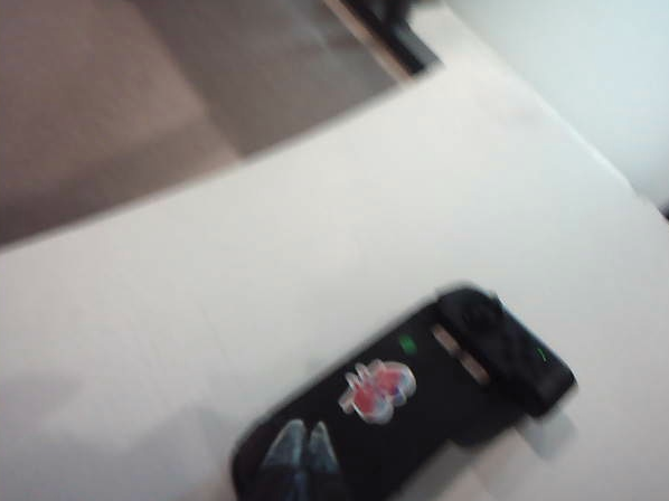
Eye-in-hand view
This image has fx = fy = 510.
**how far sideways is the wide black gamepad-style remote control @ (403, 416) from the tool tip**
right 1.5 inches

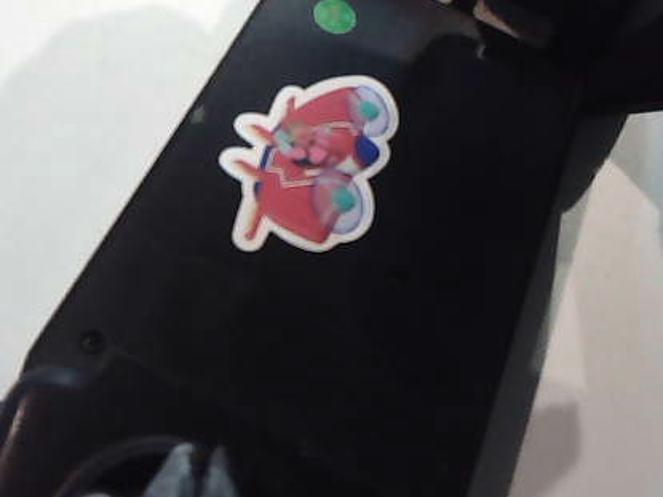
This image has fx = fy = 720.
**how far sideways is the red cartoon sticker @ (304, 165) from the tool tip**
right 0.6 inches

